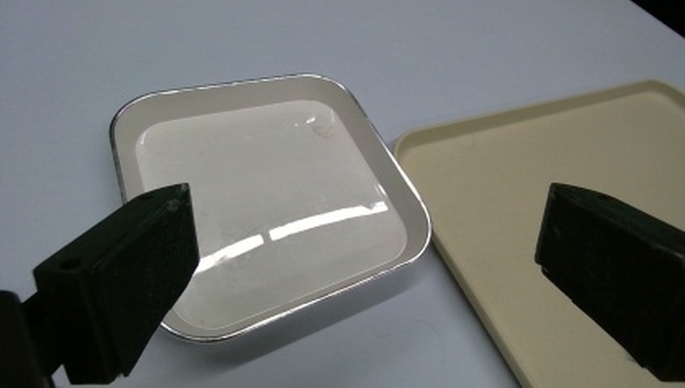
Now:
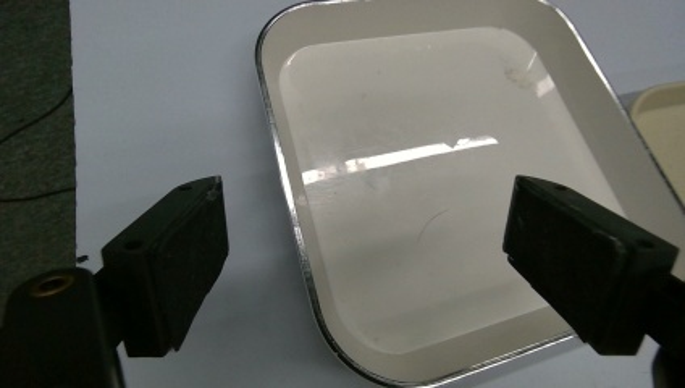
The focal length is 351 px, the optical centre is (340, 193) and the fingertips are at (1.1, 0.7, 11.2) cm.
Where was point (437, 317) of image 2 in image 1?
[253, 299]
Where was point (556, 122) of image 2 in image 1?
[351, 159]
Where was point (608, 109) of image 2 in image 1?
[380, 149]
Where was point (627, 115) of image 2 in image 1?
[391, 152]
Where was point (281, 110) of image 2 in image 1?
[135, 169]
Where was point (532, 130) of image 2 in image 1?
[333, 166]
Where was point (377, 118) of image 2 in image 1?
[213, 168]
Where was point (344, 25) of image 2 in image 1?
[186, 106]
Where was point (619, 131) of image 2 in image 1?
[387, 163]
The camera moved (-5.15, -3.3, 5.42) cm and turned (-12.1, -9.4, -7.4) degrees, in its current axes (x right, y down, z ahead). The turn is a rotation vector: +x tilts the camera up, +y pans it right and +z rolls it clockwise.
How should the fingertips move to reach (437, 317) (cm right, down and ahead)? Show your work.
Same point in image 1: (253, 299)
Lens distortion: small
With the camera's turn undone = (253, 299) rotated by (12.1, 9.4, 7.4) degrees = (307, 213)
Parallax in x = 307 − 437 = -130 px
Pixels from centre = 307 − 340 = -33 px
Depth = (focal length × move right − pixels from centre × move ahead) ÷ parallax = (351 × (-5.15) − (-33) × 5.42) ÷ (-130) = (-1807.65 − (-178.86)) ÷ (-130) = -1628.79 ÷ (-130) = 12.5 cm
Right of the camera = (x − centre x) × depth ÷ focal length = (437 − 340) × 12.5 ÷ 351 = 3.5 cm
Down from the camera = (y − centre y) × depth ÷ focal length = (317 − 193) × 12.5 ÷ 351 = 4.4 cm
From the fingertips = (right, down, depth) − fingertips = (3.5, 4.4, 12.5) − (1.1, 0.7, 11.2) = (2.4, 3.7, 1.3) cm
Between the fingers? no
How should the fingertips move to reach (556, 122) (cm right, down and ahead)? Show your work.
Same point in image 1: (351, 159)
Lens distortion: small
With the camera's turn undone = (351, 159) rotated by (12.1, 9.4, 7.4) degrees = (421, 86)
Parallax in x = 421 − 556 = -135 px
Pixels from centre = 421 − 340 = 81 px
Depth = (focal length × move right − pixels from centre × move ahead) ÷ parallax = (351 × (-5.15) − 81 × 5.42) ÷ (-135) = (-1807.65 − 439.02) ÷ (-135) = -2246.67 ÷ (-135) = 16.6 cm
Right of the camera = (x − centre x) × depth ÷ focal length = (556 − 340) × 16.6 ÷ 351 = 10.2 cm
Down from the camera = (y − centre y) × depth ÷ focal length = (122 − 193) × 16.6 ÷ 351 = -3.4 cm
From the fingertips = (right, down, depth) − fingertips = (10.2, -3.4, 16.6) − (1.1, 0.7, 11.2) = (9.1, -4.1, 5.4) cm
Between the fingers? no
